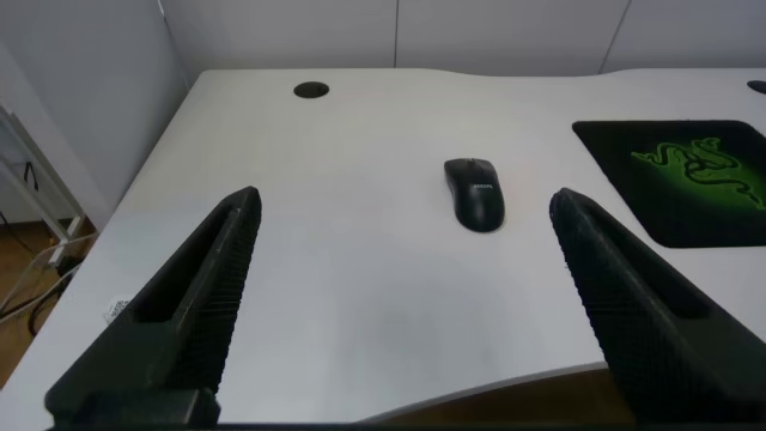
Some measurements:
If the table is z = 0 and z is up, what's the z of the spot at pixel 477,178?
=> Its height is 3.5 centimeters.
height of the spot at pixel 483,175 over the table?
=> It's 3.5 centimeters up.
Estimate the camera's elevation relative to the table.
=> It's 30.4 centimeters up.
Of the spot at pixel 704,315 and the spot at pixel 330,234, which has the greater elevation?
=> The spot at pixel 704,315 is higher.
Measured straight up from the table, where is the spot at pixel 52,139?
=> Its height is 9.9 centimeters.
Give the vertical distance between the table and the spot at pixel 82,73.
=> Its height is 12.6 centimeters.
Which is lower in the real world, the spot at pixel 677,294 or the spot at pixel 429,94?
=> It's the spot at pixel 429,94.
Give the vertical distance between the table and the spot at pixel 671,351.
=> It's 23.9 centimeters up.
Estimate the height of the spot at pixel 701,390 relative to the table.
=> Its height is 24.0 centimeters.
